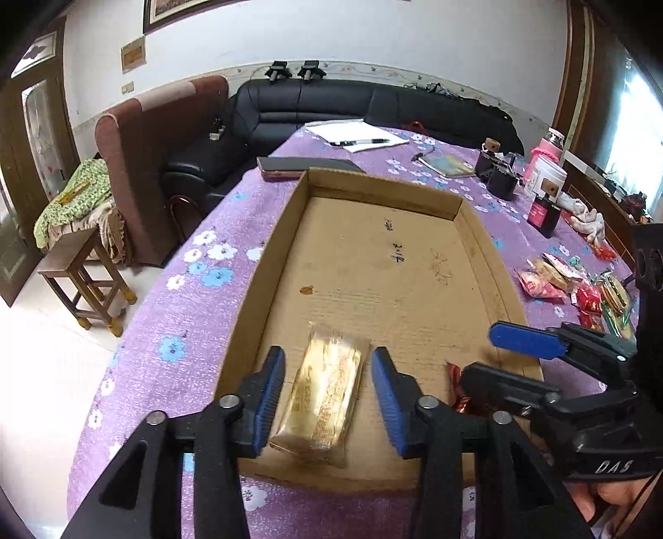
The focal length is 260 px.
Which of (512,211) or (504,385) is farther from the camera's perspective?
(512,211)

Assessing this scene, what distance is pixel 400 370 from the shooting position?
0.541 ft

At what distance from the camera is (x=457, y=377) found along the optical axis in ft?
0.497

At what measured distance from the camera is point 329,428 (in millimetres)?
128

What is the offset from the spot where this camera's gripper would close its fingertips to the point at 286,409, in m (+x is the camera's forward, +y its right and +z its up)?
(0.001, -0.023, -0.036)

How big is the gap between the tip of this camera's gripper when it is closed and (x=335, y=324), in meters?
0.058

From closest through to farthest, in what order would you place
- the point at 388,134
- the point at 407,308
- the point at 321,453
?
the point at 321,453, the point at 407,308, the point at 388,134

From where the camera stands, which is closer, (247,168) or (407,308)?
(407,308)

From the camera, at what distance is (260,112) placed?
1.201m

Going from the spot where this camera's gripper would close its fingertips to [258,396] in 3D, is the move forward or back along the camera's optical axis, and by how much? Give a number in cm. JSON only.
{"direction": "back", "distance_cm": 4.9}

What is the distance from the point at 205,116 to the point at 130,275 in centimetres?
104.5

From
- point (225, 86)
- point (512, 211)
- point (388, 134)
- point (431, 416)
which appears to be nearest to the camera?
point (431, 416)

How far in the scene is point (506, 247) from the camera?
0.279 meters

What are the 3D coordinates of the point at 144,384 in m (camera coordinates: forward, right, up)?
(0.137, -0.130, -0.070)

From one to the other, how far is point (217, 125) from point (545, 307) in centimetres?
165.1

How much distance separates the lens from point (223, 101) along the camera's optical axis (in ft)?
4.060

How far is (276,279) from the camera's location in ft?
0.672

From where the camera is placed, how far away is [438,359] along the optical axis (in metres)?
0.172

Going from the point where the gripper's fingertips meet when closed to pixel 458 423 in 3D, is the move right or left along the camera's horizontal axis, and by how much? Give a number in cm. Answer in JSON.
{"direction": "right", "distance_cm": 4.1}

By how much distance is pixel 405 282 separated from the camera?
221mm

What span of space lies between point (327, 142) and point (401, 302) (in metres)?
0.415

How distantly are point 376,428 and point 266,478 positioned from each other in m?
0.074

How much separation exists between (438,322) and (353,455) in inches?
4.83

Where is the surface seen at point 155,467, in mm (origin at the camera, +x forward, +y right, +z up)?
(42, -45, -48)

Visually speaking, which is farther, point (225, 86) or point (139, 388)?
point (225, 86)

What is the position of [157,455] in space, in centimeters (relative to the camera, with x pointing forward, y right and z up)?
(4.6, -4.7, -4.7)

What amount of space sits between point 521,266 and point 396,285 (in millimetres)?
194
